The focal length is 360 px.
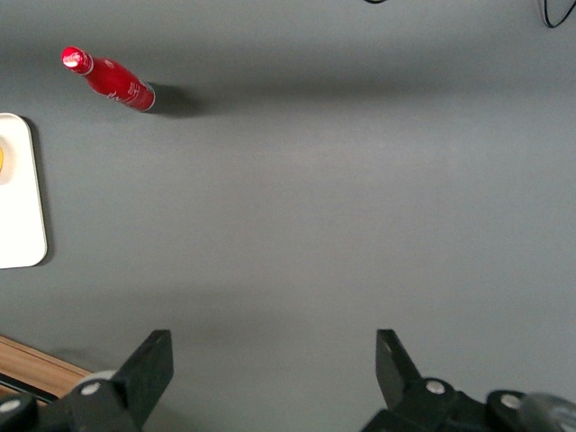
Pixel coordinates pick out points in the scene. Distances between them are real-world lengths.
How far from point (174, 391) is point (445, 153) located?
631 millimetres

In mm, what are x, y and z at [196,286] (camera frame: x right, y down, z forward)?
(-163, 124, 603)

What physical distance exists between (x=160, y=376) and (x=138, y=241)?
500 millimetres

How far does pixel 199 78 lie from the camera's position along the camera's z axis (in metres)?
0.552

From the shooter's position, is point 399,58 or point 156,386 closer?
point 156,386

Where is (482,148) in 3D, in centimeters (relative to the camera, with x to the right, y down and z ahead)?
(30.6, -10.4, 58.0)

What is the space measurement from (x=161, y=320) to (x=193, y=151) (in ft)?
0.989

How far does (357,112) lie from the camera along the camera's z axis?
0.566m

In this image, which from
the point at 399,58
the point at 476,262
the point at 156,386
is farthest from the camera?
the point at 476,262

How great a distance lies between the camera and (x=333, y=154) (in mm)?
575

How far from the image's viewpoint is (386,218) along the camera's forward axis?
1.944 feet

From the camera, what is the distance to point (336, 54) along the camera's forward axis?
551mm

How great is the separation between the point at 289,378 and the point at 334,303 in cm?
15.8

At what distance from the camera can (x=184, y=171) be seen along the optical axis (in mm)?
573

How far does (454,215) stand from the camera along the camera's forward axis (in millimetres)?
596

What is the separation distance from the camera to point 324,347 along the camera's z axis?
626 millimetres

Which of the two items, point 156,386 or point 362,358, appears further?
point 362,358

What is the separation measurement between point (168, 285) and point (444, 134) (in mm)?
515

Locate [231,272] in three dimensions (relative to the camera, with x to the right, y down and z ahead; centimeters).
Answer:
(-10.4, 9.9, 60.0)

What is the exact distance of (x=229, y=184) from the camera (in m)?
0.579

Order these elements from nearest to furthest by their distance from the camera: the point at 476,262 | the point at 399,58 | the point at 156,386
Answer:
1. the point at 156,386
2. the point at 399,58
3. the point at 476,262

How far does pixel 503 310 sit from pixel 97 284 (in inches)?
27.28
